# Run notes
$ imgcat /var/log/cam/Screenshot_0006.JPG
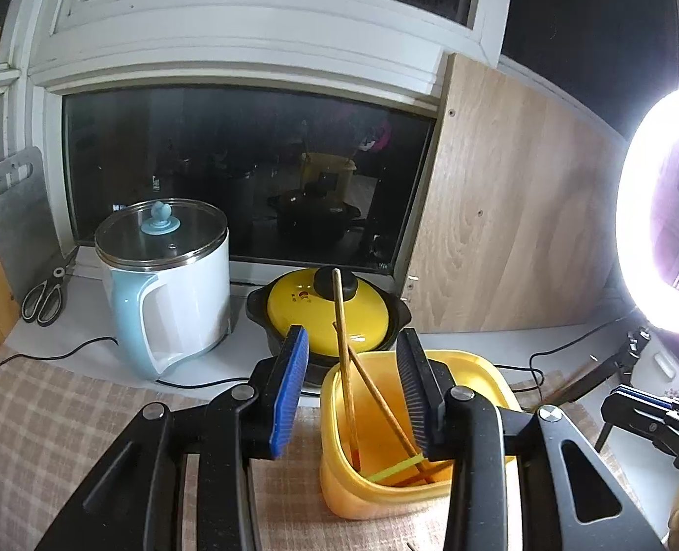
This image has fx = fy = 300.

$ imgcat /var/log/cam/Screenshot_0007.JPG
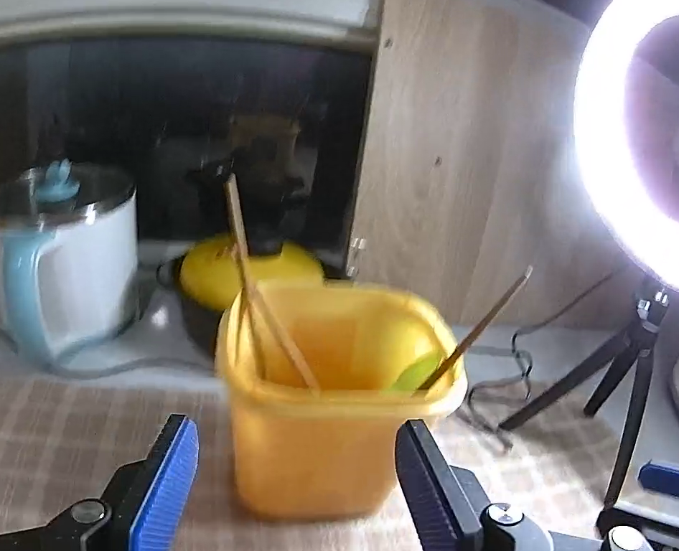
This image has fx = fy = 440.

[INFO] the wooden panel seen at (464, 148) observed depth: 0.494 meters.
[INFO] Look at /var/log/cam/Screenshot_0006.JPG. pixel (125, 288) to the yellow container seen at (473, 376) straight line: 0.317 meters.
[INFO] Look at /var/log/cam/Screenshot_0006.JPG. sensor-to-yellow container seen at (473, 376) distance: 0.230 meters.
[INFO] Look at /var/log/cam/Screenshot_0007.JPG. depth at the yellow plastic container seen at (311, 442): 0.232 meters.
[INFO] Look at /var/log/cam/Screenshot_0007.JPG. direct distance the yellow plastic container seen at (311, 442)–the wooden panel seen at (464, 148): 0.392 meters.
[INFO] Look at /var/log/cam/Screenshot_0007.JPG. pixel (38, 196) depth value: 0.358 meters.
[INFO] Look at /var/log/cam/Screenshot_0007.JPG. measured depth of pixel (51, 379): 0.349 meters.
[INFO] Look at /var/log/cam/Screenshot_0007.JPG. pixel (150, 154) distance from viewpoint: 0.520 meters.
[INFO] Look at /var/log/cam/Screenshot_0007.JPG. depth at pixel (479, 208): 0.528 meters.
